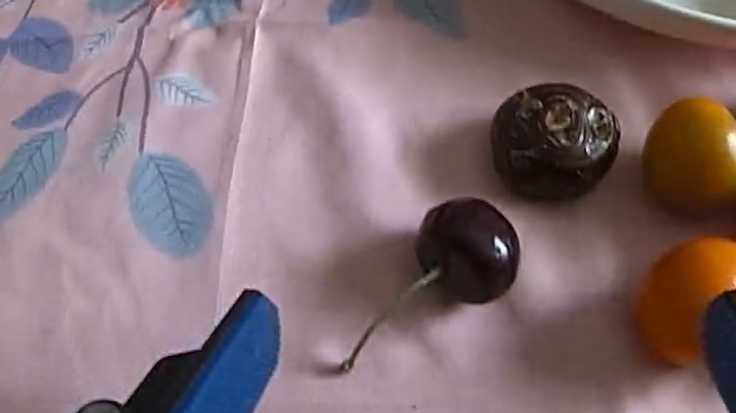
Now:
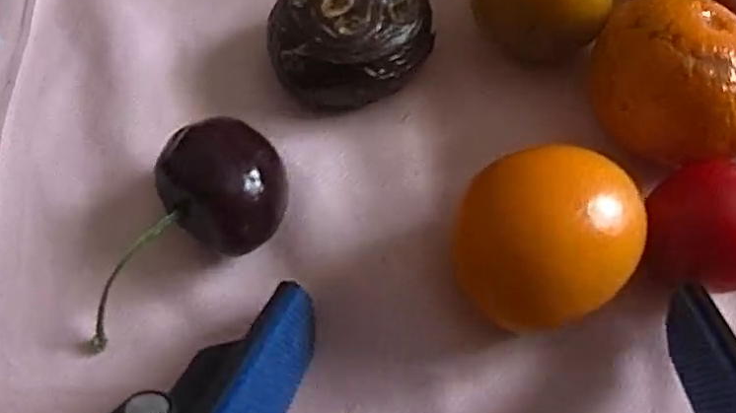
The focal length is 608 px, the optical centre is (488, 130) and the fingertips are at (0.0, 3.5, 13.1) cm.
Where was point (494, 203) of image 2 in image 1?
[676, 273]
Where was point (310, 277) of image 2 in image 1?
[530, 323]
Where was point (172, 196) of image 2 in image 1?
[429, 256]
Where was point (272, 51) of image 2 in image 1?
[497, 150]
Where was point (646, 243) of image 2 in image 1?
out of view
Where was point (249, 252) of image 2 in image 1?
[485, 303]
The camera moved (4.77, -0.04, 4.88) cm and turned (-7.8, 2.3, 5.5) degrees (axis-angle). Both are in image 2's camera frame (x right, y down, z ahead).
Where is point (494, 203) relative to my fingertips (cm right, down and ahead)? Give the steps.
Match in image 1: (676, 273)
Lens distortion: too large to triangulate
Depth ≈ 10.9 cm
Right of the camera = (x − centre x) × depth ÷ focal length = (494 − 488) × 10.9 ÷ 608 = 0.1 cm
Down from the camera = (y − centre y) × depth ÷ focal length = (203 − 130) × 10.9 ÷ 608 = 1.3 cm
Offset = (right, down, depth) − fingertips = (0.1, 1.3, 10.9) − (0.0, 3.5, 13.1) = (0.1, -2.2, -2.2) cm
If I closed now, would that point be between the fingertips? no
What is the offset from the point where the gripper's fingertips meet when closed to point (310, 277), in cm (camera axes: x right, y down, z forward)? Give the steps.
Match in image 1: (530, 323)
Lens distortion: small
Without the rotation = (530, 323) rotated by (7.8, -2.3, -5.5) degrees = (518, 231)
Shift in x = 518 − 310 = 208 px
Pixels from centre = 518 − 488 = 30 px
Depth = (focal length × move right − pixels from centre × move ahead) ÷ shift = (608 × 4.77 − 30 × 4.88) ÷ 208 = (2900.16 − 146.4) ÷ 208 = 2753.76 ÷ 208 = 13.2 cm
Right of the camera ≈ -4.1 cm
Down from the camera ≈ 3.4 cm
Offset = (right, down, depth) − fingertips = (-4.1, 3.4, 13.2) − (0.0, 3.5, 13.1) = (-4.1, -0.1, 0.1) cm
If I closed now, would that point be between the fingertips? maybe
